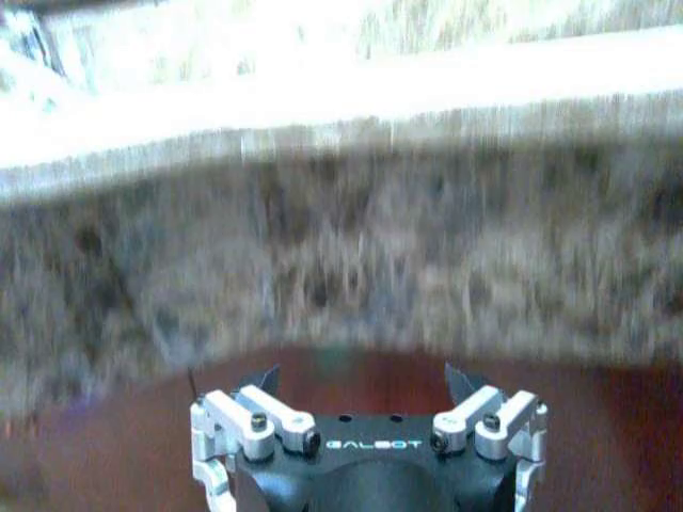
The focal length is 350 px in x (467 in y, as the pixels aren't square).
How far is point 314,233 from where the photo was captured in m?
0.38

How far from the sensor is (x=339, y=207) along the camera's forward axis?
0.37 m

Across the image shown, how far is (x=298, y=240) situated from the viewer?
387mm

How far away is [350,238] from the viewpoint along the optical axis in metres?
0.38

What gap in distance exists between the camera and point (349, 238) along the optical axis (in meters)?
0.38

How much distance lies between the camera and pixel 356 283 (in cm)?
38.5

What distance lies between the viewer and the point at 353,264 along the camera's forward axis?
0.38 m
